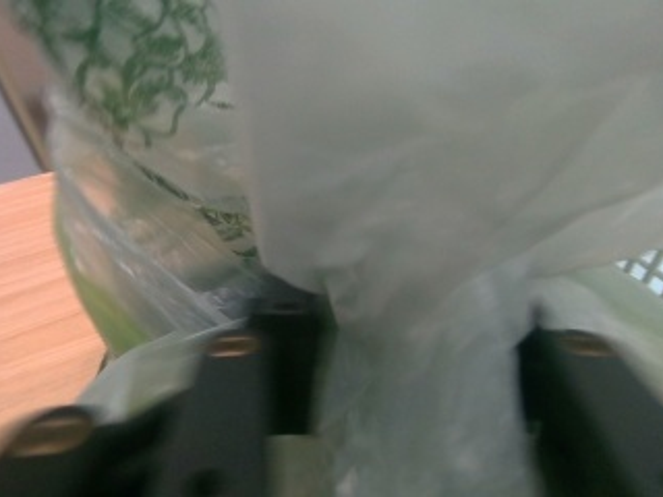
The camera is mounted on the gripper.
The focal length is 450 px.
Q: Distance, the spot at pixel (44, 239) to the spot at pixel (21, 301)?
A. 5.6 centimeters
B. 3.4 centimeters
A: A
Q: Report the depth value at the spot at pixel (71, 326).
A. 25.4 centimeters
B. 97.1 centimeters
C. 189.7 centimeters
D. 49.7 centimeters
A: A
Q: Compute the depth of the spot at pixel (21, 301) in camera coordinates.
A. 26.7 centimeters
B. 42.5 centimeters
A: A
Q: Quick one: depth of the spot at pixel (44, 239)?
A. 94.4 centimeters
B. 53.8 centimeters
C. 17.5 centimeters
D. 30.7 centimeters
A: D
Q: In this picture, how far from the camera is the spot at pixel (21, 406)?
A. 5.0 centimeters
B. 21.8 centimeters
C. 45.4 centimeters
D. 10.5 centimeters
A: B
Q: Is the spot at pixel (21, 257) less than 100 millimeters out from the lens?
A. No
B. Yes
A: A
